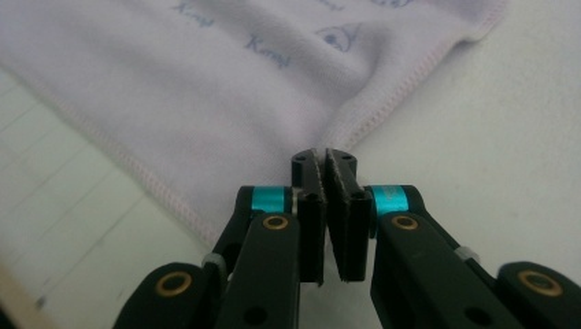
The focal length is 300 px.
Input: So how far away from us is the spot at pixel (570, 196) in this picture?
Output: It's about 109 millimeters away.
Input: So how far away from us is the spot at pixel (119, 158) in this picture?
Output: It's about 126 millimeters away.
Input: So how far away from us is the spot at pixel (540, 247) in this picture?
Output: It's about 102 millimeters away.
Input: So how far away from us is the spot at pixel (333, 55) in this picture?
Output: It's about 143 millimeters away.
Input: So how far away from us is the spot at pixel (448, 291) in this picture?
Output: It's about 49 millimeters away.
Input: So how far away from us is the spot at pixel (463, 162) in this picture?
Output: It's about 117 millimeters away.
